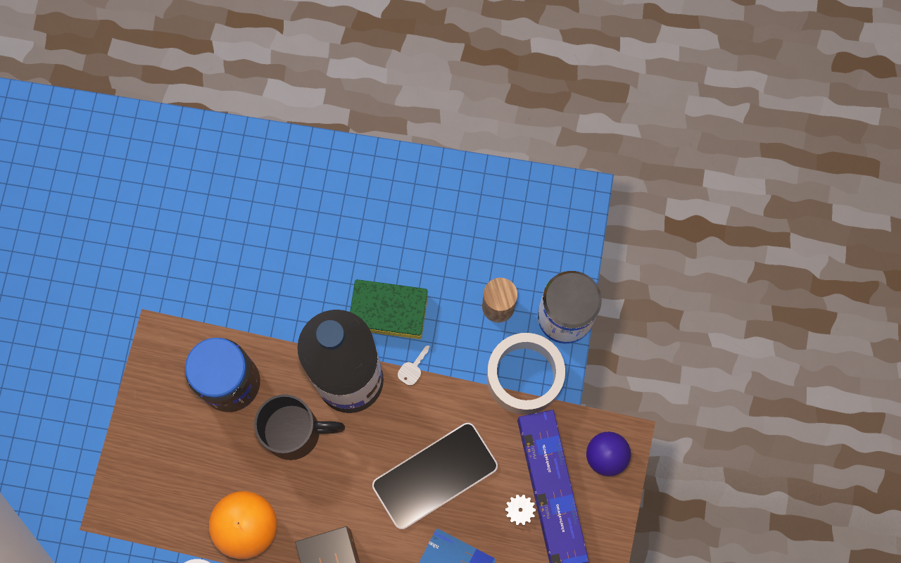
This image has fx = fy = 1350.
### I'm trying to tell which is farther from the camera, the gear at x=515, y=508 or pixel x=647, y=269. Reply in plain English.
Pixel x=647, y=269, by depth.

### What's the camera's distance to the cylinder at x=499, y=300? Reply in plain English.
Estimated at 5.6 ft.

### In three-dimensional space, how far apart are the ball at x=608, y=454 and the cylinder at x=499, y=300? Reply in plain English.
Best guess: 0.8 ft.

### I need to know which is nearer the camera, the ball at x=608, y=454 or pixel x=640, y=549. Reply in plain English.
Closer: the ball at x=608, y=454

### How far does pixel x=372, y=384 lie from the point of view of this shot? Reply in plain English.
5.4 ft, roughly.

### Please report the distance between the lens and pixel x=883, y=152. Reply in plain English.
9.3 ft.

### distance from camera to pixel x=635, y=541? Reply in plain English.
Estimated at 8.6 ft.

